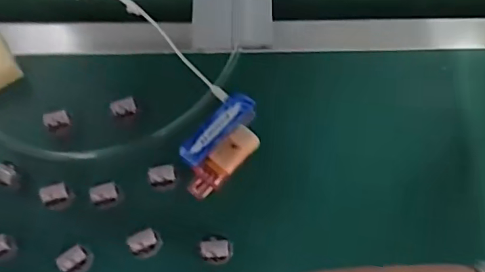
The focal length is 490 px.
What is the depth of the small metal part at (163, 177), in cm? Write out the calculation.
Edges: (147, 175), (176, 175)
Actual size ≈ 2.4 cm
Size in pixels = 176 − 147 = 29 px
Depth = focal length × actual size ÷ size in pixels = 490 × 2.4 ÷ 29 = 40.6 cm
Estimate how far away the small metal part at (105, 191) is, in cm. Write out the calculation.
Edges: (89, 197), (117, 190)
Actual size ≈ 2.4 cm
Size in pixels = √((117 − 89)² + (197 − 190)²) = 29 px
Depth = focal length × actual size ÷ size in pixels = 490 × 2.4 ÷ 29 = 40.6 cm
